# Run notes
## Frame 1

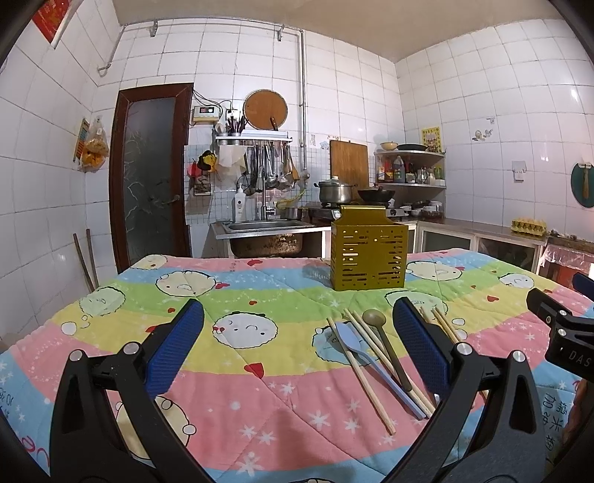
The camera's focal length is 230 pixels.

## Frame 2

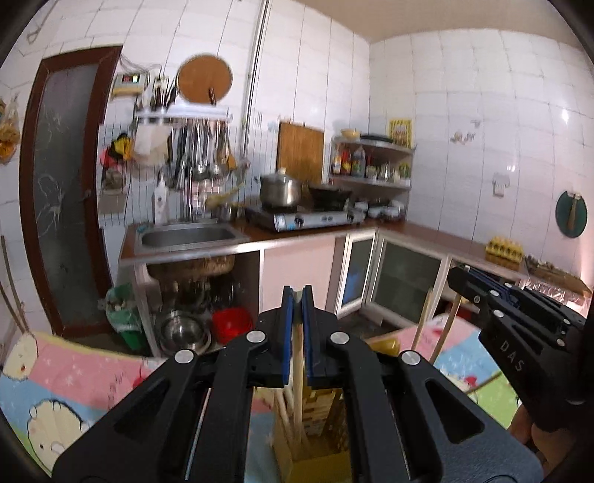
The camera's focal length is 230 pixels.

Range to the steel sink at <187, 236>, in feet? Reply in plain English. The distance from the camera to the steel sink at <187, 236> is 3.3 ft.
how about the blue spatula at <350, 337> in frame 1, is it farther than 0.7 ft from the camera Yes.
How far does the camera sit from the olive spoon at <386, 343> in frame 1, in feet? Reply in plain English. Seen from the camera, the olive spoon at <386, 343> in frame 1 lies at a depth of 0.8 ft.
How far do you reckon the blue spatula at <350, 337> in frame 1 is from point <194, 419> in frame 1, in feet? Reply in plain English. Straight-line distance, the blue spatula at <350, 337> in frame 1 to point <194, 419> in frame 1: 0.7 ft.
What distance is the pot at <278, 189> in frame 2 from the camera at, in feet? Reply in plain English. The distance from the camera to the pot at <278, 189> in frame 2 is 4.0 ft.
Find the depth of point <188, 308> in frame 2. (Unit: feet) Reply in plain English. Along the camera's viewing axis, point <188, 308> in frame 2 is 3.7 ft out.
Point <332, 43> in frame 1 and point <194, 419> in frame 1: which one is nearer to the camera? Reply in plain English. Of point <332, 43> in frame 1 and point <194, 419> in frame 1, the shallower in depth is point <194, 419> in frame 1.
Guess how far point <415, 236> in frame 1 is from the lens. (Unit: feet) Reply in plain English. Seen from the camera, point <415, 236> in frame 1 lies at a depth of 5.6 ft.
